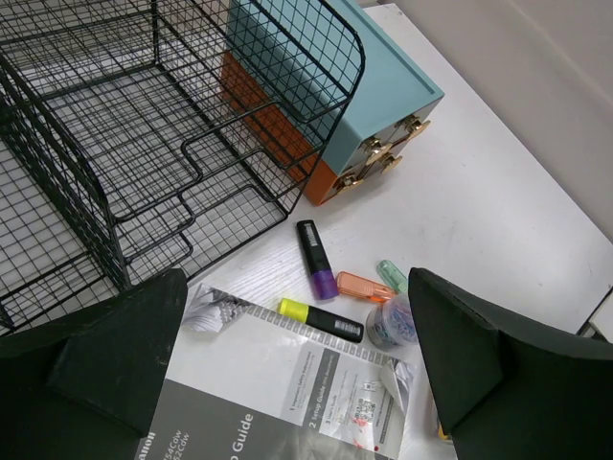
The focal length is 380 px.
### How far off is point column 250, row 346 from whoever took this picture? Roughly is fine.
It's 39 cm away.

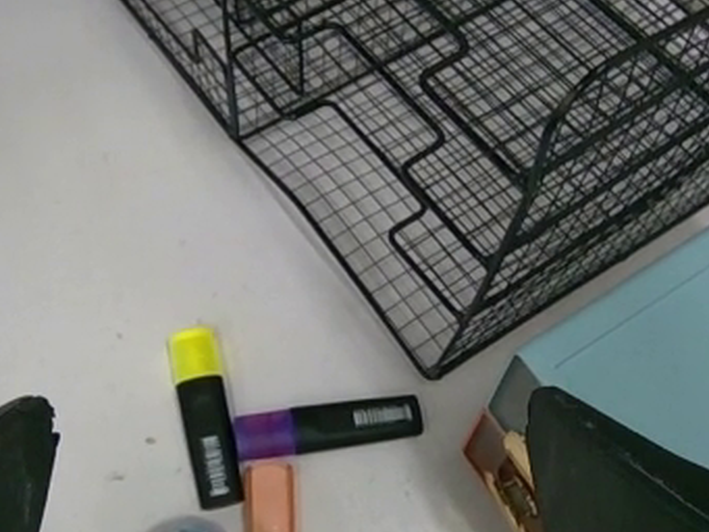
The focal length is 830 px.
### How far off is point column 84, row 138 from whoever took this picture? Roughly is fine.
It's 56 cm away.

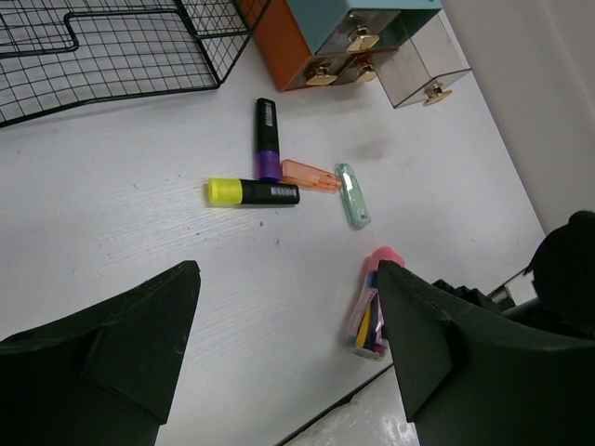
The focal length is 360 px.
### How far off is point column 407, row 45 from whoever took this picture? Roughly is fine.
It's 39 cm away.

